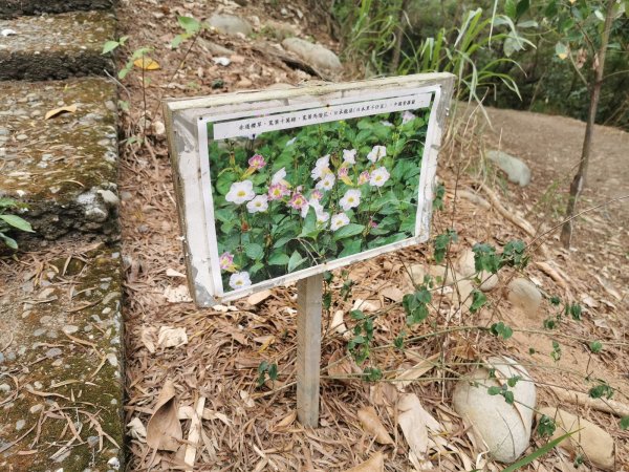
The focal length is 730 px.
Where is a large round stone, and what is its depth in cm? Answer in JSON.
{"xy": [496, 408], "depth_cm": 120.6}
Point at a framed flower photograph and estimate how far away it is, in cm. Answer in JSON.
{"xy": [302, 179], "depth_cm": 91.3}
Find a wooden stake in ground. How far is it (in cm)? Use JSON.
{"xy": [308, 348], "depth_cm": 105.6}
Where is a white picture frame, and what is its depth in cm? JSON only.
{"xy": [283, 103], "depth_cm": 84.7}
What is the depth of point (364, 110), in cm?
91.6
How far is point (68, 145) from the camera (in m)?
1.41
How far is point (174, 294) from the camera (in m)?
1.30
